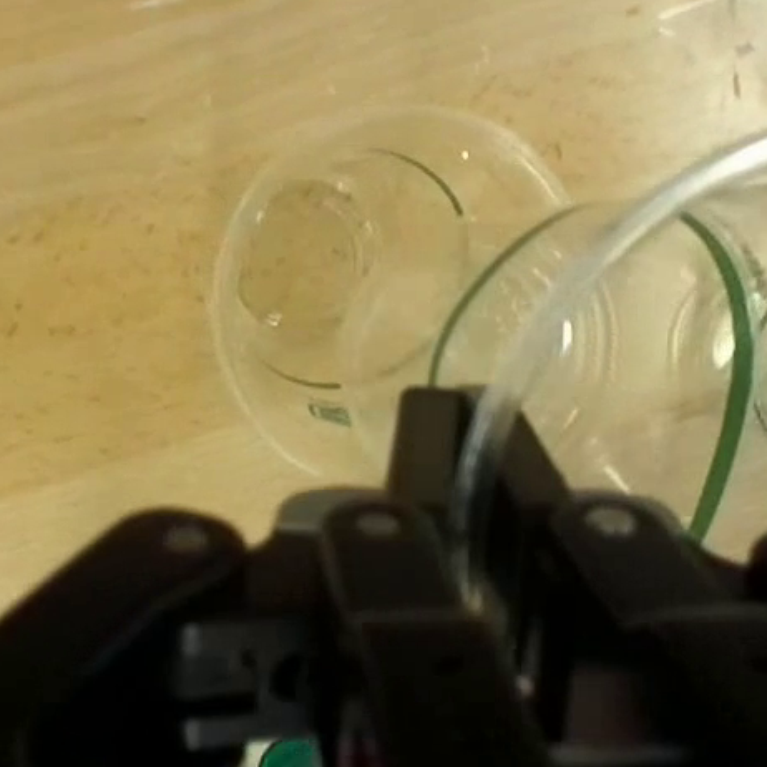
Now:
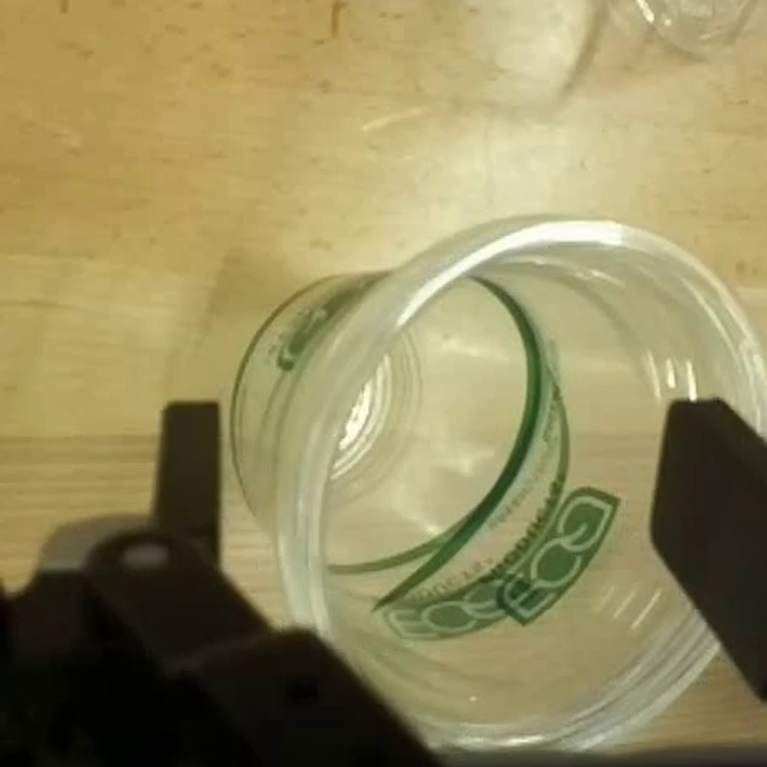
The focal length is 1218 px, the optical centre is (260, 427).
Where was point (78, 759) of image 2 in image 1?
on the gripper
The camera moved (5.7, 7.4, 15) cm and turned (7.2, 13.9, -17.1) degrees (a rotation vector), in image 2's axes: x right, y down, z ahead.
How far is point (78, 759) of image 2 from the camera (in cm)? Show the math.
Same point in image 1: it moves with the camera, so can't triangulate
Depth ~ 11.8 cm
